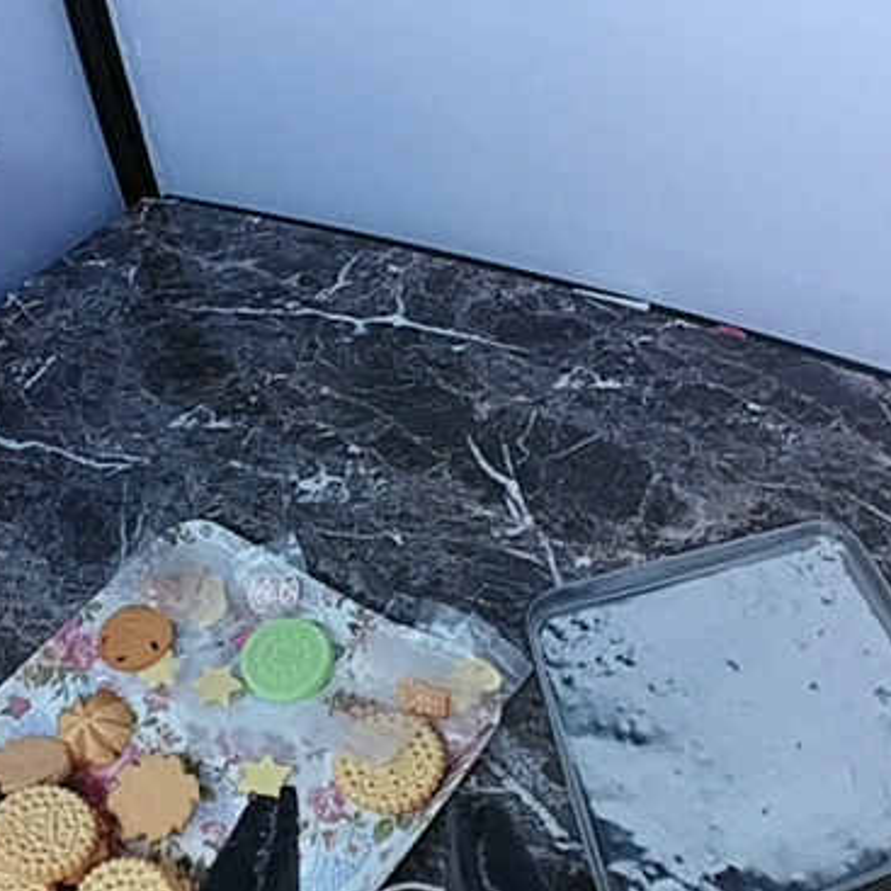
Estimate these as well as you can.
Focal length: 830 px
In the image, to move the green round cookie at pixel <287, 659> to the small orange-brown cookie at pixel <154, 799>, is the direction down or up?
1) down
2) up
1) down
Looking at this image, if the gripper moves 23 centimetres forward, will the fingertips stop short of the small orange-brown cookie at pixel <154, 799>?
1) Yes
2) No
2) No
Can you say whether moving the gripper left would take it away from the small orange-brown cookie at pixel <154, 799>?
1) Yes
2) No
2) No
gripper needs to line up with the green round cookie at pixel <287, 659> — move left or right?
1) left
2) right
1) left
